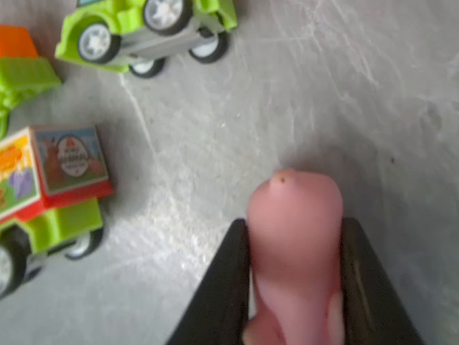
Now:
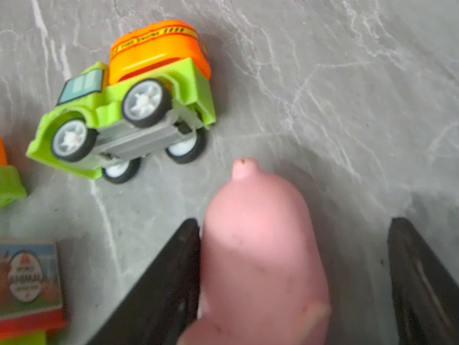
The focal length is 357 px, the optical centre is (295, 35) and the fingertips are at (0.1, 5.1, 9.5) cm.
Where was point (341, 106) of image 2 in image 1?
[365, 15]
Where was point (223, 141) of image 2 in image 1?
[245, 43]
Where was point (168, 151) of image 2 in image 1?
[191, 52]
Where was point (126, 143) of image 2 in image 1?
[151, 46]
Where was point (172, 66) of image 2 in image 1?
out of view
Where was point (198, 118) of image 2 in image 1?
[219, 23]
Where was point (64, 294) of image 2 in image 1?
[108, 168]
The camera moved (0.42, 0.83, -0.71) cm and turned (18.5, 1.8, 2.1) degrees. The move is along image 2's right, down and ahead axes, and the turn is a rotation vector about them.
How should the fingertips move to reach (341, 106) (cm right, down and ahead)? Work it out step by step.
Same point in image 1: (365, 15)
Lens distortion: small, but non-square pixels can throw off triangulation
Depth ≈ 12.2 cm
Right of the camera = (x - centre x) × depth / focal length = (341 - 295) × 12.2 / 357 = 1.6 cm
Down from the camera = (y - centre y) × depth / focal length = (106 - 35) × 12.2 / 357 = 2.4 cm
Offset = (right, down, depth) - fingertips = (1.6, 2.4, 12.2) - (0.1, 5.1, 9.5) = (1.5, -2.7, 2.7) cm
Would closing now pinch that exact spot? no
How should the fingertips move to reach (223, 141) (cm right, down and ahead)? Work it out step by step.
Same point in image 1: (245, 43)
Lens distortion: small, but non-square pixels can throw off triangulation
Depth ≈ 12.0 cm
Right of the camera ≈ -2.4 cm
Down from the camera ≈ 3.3 cm
Offset = (right, down, depth) - fingertips = (-2.4, 3.3, 12.0) - (0.1, 5.1, 9.5) = (-2.5, -1.8, 2.5) cm
Would closing now pinch that exact spot? no
